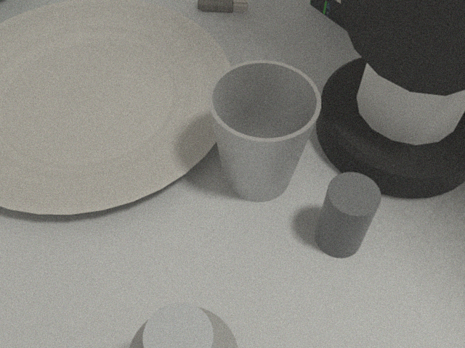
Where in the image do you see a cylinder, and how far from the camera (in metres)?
(346,214), 0.319 metres

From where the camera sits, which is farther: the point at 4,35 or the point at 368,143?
the point at 4,35

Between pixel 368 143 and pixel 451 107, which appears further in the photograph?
pixel 368 143

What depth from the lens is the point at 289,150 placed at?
33.2 centimetres

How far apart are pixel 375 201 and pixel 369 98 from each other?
0.310ft

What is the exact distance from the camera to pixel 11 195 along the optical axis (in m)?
0.38

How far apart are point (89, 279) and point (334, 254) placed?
0.17 m

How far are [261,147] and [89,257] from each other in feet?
0.48

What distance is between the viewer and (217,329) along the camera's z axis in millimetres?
242

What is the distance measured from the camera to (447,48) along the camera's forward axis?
288 mm

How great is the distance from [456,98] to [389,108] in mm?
45

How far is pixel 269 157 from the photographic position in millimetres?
333

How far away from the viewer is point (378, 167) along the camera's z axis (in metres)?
0.37

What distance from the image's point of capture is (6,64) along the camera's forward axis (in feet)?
1.53

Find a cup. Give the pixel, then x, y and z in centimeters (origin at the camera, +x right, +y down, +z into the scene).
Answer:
(261, 114), at (2.3, -4.6, 39.1)

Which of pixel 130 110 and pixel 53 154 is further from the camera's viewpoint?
pixel 130 110

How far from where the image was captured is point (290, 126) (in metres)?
0.39

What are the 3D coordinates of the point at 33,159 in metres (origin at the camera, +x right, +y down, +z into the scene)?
(-0.159, -0.012, 0.407)

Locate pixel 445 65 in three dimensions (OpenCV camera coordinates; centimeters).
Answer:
(12.3, -6.3, 29.5)
